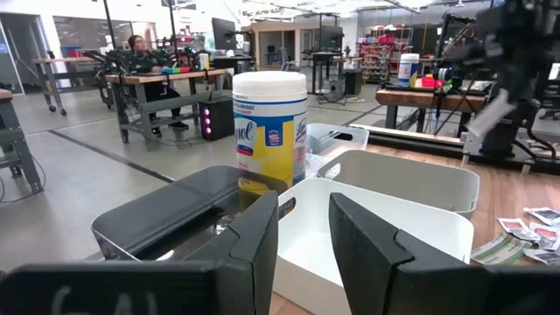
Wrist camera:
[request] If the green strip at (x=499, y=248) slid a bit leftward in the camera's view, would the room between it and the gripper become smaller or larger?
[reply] smaller
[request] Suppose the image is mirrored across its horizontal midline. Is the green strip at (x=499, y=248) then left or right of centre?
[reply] right
